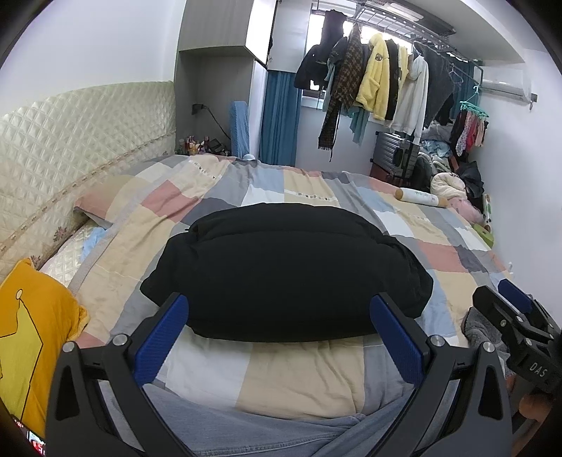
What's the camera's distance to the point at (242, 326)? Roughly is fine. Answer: About 30cm from the camera.
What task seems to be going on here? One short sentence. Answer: A garment laid out on a bed looks about to be folded with two grippers.
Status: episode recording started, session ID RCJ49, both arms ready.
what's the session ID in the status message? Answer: Session ID RCJ49
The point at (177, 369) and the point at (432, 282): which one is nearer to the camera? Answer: The point at (177, 369), I think.
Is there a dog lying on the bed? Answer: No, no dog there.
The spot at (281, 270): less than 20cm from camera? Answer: nope
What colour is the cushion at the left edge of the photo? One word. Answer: Yellow
